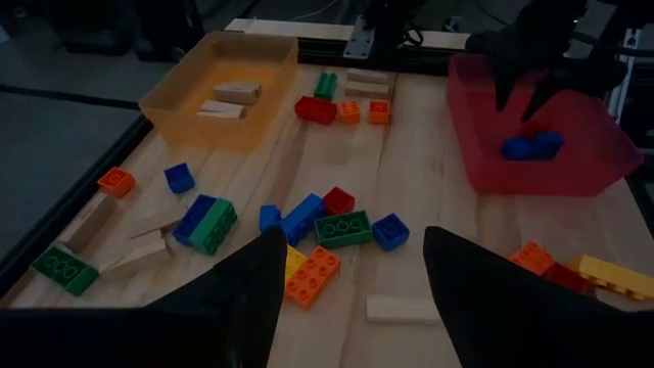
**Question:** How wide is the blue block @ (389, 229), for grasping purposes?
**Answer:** about 1.4 in

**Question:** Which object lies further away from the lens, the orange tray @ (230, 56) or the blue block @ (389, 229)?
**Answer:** the orange tray

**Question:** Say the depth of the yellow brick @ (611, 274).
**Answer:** about 13.1 in

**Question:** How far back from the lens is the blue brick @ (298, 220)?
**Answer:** about 15.2 in

